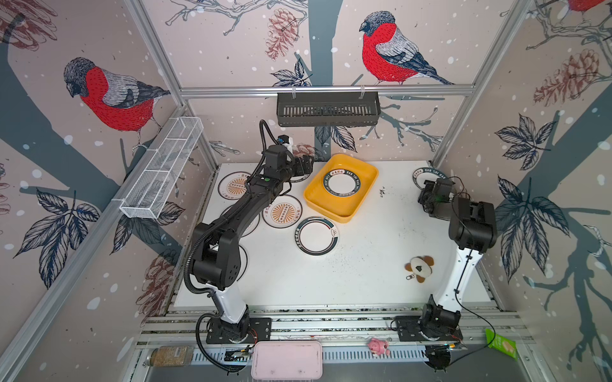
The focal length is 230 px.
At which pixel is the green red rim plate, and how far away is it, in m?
(314, 236), 0.952 m
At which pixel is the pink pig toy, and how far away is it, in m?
(377, 348), 0.687 m
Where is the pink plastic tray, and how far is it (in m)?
(270, 360), 0.675 m
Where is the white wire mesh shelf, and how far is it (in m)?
(145, 199), 0.706 m
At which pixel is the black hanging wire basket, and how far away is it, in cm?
(295, 109), 95.2 cm
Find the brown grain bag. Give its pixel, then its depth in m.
(163, 356), 0.664 m
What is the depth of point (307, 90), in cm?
93.8
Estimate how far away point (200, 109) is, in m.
1.018
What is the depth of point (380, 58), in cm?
87.9
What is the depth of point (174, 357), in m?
0.661
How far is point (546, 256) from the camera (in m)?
0.662
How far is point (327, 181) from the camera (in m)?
1.125
